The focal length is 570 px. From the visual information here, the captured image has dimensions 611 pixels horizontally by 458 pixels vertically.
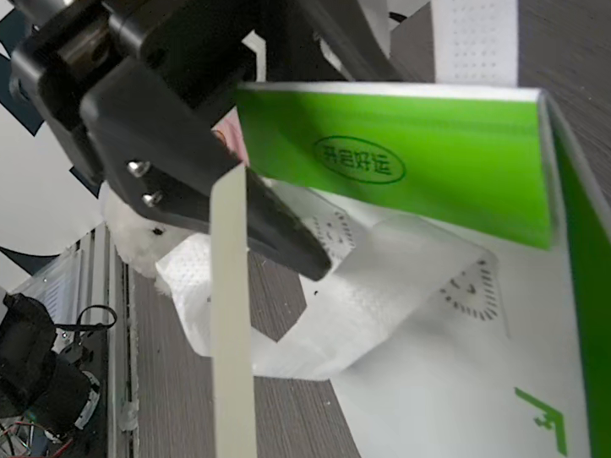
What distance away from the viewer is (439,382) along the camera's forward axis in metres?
0.192

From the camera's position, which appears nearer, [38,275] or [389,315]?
[389,315]

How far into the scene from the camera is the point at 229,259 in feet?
0.349

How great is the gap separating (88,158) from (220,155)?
0.182 ft

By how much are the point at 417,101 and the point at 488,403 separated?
0.308 feet

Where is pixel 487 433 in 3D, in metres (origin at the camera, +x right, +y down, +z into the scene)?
(0.054, 0.058, 0.187)

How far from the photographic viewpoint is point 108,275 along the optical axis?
2.395ft

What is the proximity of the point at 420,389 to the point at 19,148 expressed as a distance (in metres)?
0.696

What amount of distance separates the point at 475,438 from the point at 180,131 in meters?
0.131

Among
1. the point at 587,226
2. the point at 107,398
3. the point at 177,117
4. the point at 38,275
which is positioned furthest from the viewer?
the point at 38,275

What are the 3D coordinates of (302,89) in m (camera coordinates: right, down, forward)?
(-0.002, -0.036, 0.155)

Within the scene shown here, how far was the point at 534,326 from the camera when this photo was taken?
0.147 m

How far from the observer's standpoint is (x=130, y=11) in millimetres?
158

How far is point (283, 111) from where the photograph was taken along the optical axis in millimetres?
166

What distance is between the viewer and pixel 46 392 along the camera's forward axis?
526 millimetres

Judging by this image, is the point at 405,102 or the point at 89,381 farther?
the point at 89,381

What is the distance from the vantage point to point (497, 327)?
0.157 meters

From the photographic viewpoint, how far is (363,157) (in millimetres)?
150

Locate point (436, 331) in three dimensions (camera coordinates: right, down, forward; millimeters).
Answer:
(38, 28, 179)

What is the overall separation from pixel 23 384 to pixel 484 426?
446 millimetres

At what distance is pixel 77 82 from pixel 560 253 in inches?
5.25

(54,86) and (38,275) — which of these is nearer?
(54,86)

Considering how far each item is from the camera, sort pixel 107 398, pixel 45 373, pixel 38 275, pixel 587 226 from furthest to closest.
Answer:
pixel 38 275 > pixel 107 398 > pixel 45 373 > pixel 587 226
